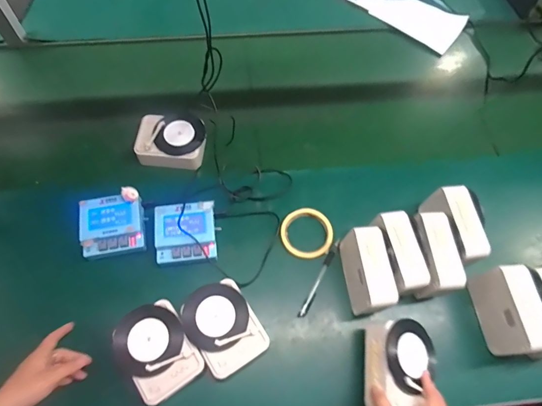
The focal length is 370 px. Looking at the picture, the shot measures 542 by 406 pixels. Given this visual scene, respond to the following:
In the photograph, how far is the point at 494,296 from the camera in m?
0.59

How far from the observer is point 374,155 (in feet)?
2.47

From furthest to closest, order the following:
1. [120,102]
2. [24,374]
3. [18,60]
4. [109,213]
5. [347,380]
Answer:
[18,60], [120,102], [109,213], [347,380], [24,374]

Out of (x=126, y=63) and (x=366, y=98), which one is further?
(x=126, y=63)

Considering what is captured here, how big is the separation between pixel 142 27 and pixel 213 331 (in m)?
1.04

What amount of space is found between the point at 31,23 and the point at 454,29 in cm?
113.5

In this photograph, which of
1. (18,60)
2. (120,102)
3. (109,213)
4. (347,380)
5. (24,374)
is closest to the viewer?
(24,374)

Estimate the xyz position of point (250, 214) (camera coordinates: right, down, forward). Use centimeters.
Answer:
(-3.9, 2.2, 68.3)

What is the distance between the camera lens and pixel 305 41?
0.90 meters

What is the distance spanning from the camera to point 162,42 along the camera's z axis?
90.2 centimetres

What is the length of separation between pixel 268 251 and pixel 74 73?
2.300 feet

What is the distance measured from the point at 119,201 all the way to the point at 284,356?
388mm

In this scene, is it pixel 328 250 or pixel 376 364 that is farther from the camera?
pixel 328 250

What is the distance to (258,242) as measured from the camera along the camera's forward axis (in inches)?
26.06

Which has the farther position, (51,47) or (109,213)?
(51,47)

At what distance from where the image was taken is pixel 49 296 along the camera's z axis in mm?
851

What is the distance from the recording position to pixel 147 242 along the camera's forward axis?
646mm

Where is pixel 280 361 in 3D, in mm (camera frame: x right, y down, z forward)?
(16, 255, 583)

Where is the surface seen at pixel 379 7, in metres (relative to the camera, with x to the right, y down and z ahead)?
(0.282, -0.509, 0.971)

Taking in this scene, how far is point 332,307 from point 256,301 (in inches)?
5.05

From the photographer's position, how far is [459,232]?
1.948ft

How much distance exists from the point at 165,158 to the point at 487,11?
944 mm

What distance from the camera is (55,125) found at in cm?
79.7
